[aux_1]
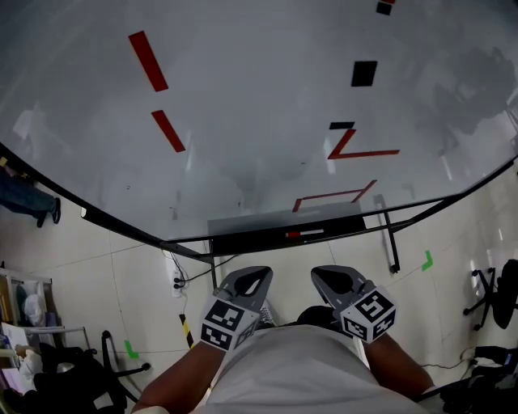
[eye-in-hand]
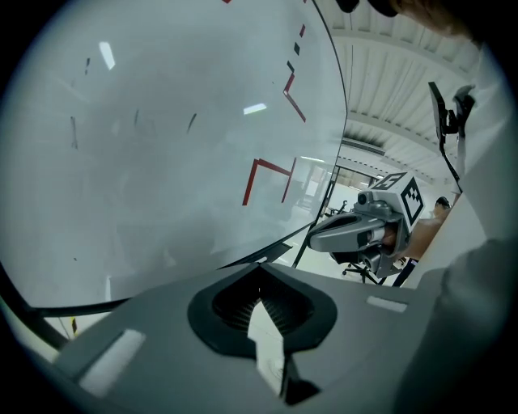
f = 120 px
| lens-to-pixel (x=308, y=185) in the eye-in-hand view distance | 45.4 centimetres |
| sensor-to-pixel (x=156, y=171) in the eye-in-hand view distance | 9.6 centimetres |
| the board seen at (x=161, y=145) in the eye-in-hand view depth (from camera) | 9.1 centimetres |
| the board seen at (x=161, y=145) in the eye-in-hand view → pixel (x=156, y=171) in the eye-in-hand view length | 2.5 centimetres |
